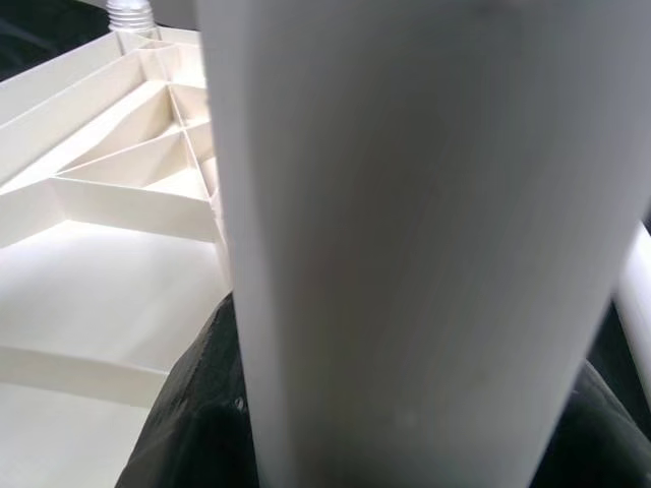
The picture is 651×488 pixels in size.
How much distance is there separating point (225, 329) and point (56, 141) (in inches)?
11.20

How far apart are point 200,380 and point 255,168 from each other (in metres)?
0.032

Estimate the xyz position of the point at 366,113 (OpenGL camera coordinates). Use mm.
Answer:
(4, 13, -42)

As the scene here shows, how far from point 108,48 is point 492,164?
462 millimetres

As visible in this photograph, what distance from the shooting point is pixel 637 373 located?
0.188 metres

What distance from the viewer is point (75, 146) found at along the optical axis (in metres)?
0.272

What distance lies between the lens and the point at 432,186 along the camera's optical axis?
0.146 ft

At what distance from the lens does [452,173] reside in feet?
0.144

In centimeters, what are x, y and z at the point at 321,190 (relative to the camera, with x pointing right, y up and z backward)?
(0.0, 0.5, -4.6)

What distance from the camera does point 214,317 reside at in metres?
0.071

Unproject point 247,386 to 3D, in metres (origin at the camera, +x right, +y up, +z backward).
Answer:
(-0.011, -0.022, -0.059)

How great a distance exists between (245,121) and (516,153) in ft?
0.100

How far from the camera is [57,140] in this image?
280mm

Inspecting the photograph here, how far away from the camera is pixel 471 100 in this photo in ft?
0.136

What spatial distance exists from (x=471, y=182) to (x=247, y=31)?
0.029m

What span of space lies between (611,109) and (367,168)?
0.087ft

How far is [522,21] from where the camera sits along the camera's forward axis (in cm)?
3.9

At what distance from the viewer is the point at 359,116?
4.2 centimetres
